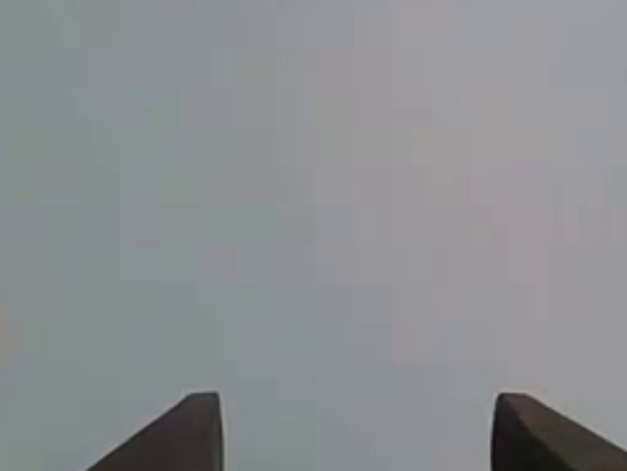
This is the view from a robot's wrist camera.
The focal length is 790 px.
The spot at pixel (x=264, y=389) appears at a camera distance of 10 inches.
The real-world distance between the spot at pixel (x=598, y=181) and the spot at pixel (x=245, y=428) is approximately 6 inches.
The scene depth at the spot at pixel (x=576, y=330) is 10 inches.
The image puts the spot at pixel (x=598, y=181) at a depth of 10 inches.
The depth of the spot at pixel (x=340, y=93) is 11 inches.
The depth of the spot at pixel (x=572, y=362) is 10 inches.
The distance separating the spot at pixel (x=572, y=362) and the spot at pixel (x=30, y=8) is roughly 9 inches.
